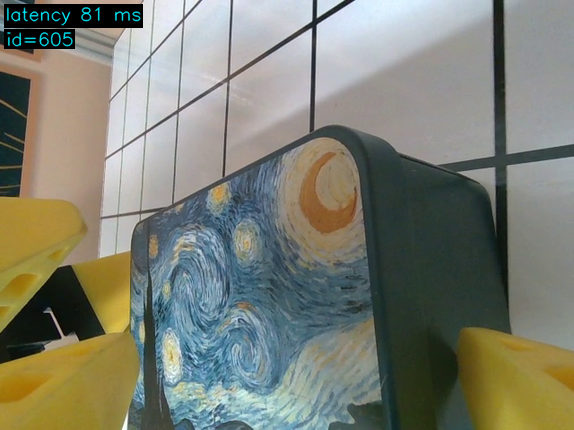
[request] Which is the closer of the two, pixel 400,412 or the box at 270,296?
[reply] pixel 400,412
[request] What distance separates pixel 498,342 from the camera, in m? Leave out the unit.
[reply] 0.079
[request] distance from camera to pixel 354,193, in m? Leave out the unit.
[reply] 0.080
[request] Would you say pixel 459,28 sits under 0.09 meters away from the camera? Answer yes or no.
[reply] no
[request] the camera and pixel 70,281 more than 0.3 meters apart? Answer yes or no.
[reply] no
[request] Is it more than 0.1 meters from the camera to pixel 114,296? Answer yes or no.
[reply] yes
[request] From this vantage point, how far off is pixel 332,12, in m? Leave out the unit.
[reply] 0.199
